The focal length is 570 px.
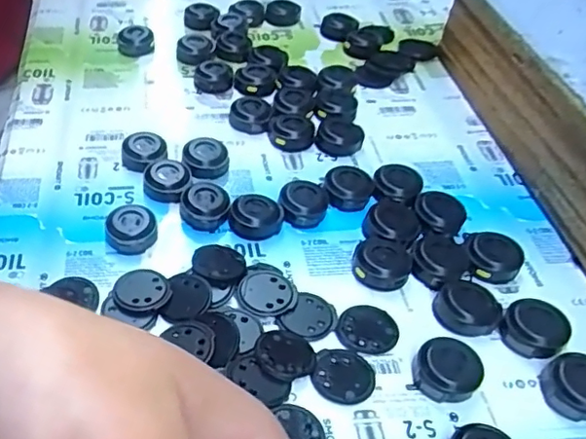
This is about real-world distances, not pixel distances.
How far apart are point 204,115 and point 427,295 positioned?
0.674ft

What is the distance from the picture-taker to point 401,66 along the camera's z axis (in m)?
0.489

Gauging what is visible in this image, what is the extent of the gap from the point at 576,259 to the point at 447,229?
74 millimetres

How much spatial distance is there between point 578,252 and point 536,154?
0.067 meters

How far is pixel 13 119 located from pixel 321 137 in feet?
0.722

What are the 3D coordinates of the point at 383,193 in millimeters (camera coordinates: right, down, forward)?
(52, -15, 365)

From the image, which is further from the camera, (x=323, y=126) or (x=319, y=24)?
(x=319, y=24)

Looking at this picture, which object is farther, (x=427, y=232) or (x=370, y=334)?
(x=427, y=232)

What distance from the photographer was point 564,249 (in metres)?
0.364

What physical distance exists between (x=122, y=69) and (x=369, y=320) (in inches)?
11.44

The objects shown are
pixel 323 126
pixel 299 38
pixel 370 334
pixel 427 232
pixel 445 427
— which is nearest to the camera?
pixel 445 427

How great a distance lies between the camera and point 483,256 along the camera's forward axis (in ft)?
1.103

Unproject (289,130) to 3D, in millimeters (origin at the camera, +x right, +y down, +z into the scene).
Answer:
(-4, -59, 395)

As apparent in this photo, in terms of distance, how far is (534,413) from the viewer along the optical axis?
28.3 cm

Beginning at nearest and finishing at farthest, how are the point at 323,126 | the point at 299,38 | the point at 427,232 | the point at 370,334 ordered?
1. the point at 370,334
2. the point at 427,232
3. the point at 323,126
4. the point at 299,38

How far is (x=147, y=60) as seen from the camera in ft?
1.537

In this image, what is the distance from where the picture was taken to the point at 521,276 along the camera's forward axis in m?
0.338

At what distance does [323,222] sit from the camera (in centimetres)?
35.4

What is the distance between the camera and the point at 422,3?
1.882 ft

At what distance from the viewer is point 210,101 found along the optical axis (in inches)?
17.09

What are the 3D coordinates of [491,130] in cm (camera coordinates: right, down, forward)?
(13.3, -6.0, 43.2)

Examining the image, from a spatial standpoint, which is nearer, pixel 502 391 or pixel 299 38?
pixel 502 391

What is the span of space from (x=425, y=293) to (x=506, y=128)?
0.498ft
